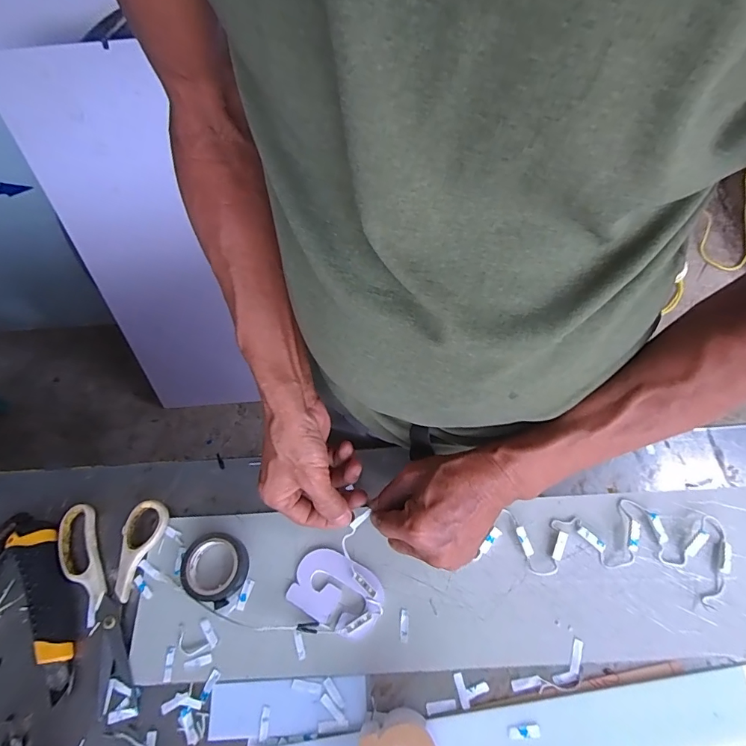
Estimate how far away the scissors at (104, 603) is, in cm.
40.5
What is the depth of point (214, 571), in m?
0.399
